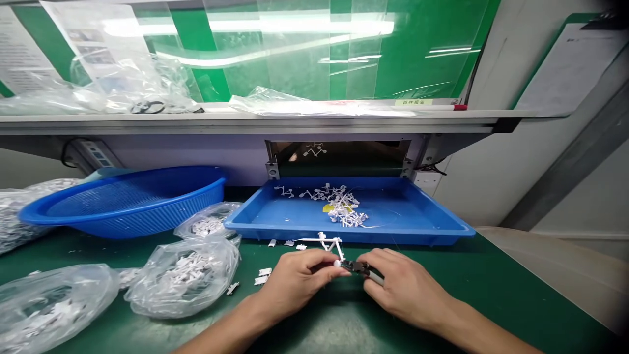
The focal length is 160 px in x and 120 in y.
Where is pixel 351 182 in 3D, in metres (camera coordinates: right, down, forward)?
(0.138, 0.035, 0.707)

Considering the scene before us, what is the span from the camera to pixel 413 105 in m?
0.458

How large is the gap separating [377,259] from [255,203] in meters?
0.395

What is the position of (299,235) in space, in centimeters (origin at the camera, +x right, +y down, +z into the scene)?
(-5.7, 20.3, 41.0)

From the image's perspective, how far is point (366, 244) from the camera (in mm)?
383

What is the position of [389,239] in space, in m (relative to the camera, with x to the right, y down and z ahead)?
(0.153, 0.184, 0.346)

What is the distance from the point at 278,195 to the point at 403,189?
0.509 m

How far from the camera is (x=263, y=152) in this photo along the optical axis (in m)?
0.641

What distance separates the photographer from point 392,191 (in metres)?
0.629

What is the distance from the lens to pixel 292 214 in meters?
0.506

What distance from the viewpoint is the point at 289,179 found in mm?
746

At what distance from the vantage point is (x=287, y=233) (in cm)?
40.7

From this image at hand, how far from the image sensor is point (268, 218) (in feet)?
1.565

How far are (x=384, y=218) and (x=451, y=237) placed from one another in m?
0.161

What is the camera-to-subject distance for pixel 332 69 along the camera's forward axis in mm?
432
